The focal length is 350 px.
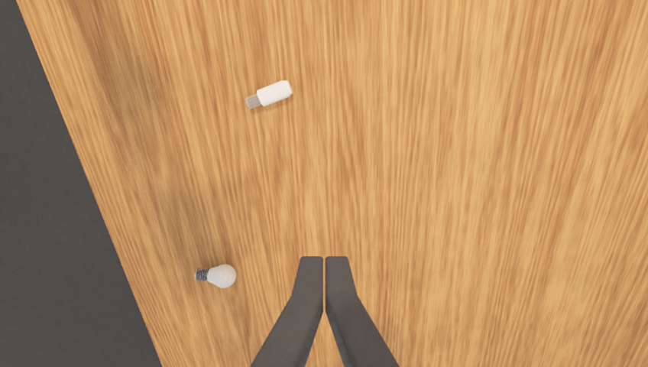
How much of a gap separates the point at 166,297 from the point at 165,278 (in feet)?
0.113

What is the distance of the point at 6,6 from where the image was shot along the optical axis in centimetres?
99.0

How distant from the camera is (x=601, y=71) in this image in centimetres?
34.6

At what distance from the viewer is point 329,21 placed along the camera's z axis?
13.04 inches

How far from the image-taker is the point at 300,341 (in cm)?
10.1

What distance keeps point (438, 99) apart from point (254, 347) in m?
0.447

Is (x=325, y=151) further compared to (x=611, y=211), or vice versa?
(x=611, y=211)

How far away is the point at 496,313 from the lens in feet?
1.617

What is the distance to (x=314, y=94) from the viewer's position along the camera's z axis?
36.2cm

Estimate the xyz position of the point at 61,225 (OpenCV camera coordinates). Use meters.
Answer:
(-1.004, 0.162, 1.322)

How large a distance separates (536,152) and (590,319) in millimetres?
292

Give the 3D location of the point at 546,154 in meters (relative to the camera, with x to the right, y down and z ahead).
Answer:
(0.249, -0.032, 0.386)

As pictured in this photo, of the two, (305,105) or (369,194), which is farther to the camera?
(369,194)

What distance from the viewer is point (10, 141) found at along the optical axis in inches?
46.19

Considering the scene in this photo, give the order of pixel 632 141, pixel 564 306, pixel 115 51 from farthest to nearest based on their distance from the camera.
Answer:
pixel 564 306 > pixel 632 141 > pixel 115 51

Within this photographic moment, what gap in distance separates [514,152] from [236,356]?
49.4 cm

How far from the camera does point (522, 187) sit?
0.405 metres
